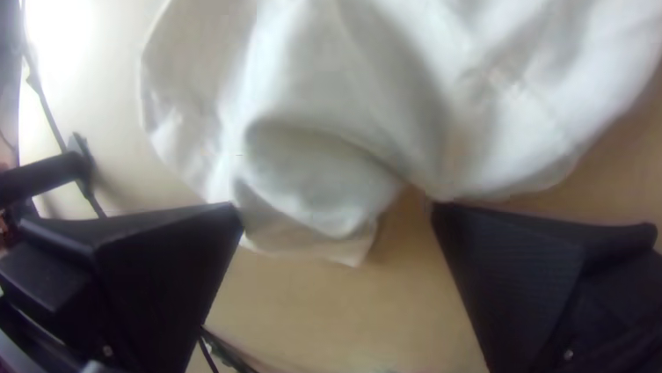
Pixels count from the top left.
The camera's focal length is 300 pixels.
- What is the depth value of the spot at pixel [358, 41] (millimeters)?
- Its depth is about 84 millimeters.
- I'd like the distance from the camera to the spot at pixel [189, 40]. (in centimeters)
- Close to 11.1 centimeters.
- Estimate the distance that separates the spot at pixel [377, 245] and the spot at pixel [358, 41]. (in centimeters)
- 9.5 centimeters or so.
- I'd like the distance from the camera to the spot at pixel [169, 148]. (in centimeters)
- Roughly 13.0 centimeters.
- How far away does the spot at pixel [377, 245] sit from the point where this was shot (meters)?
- It's about 0.143 meters away.
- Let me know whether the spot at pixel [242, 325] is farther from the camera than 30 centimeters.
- No.
